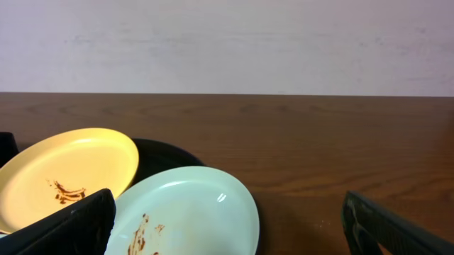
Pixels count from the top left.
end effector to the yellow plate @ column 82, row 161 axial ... 208 mm.
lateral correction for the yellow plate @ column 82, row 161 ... Left.
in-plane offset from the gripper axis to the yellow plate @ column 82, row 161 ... 209 mm to the left; 114 mm down.
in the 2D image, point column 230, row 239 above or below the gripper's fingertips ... Below.
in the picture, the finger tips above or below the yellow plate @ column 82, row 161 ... Below.
